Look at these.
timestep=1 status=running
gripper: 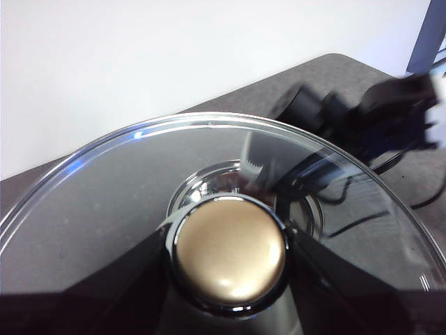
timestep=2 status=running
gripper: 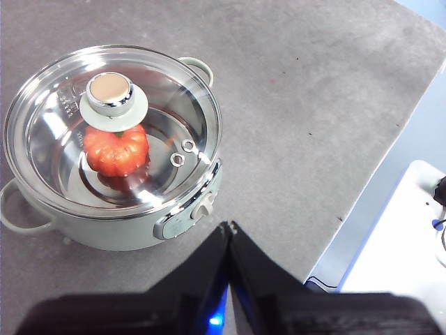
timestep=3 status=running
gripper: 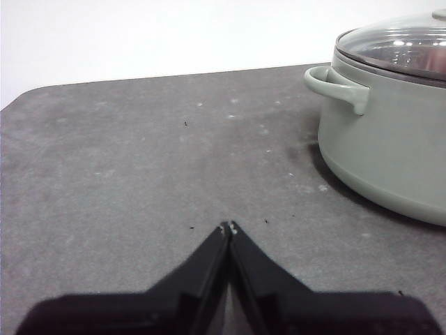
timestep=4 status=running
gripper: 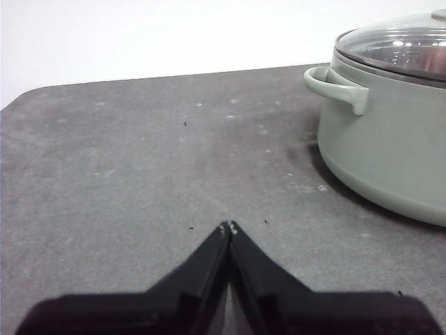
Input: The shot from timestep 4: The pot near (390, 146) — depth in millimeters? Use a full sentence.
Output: The pot near (390, 146) appears at a camera distance of 262 mm.
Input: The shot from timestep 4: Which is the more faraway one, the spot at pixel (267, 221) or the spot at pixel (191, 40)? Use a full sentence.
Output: Comparing how far the spot at pixel (267, 221) and the spot at pixel (191, 40) are from the camera, the farther is the spot at pixel (191, 40).
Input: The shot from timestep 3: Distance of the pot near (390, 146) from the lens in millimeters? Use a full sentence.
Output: The distance from the camera to the pot near (390, 146) is 263 mm.
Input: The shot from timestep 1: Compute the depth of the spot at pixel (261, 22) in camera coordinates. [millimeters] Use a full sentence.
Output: The depth of the spot at pixel (261, 22) is 907 mm.
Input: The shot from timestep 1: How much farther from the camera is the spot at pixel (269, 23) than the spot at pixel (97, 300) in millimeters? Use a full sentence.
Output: How much farther the spot at pixel (269, 23) is than the spot at pixel (97, 300) from the camera: 854 mm.
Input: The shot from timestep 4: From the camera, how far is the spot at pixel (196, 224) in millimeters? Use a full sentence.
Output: The spot at pixel (196, 224) lies at roughly 310 mm from the camera.
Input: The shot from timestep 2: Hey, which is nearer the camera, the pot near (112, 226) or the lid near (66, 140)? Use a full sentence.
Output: Of the pot near (112, 226) and the lid near (66, 140), the shallower in depth is the pot.
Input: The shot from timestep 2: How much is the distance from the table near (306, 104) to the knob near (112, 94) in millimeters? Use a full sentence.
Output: Going straight from the table near (306, 104) to the knob near (112, 94) covers 390 mm.
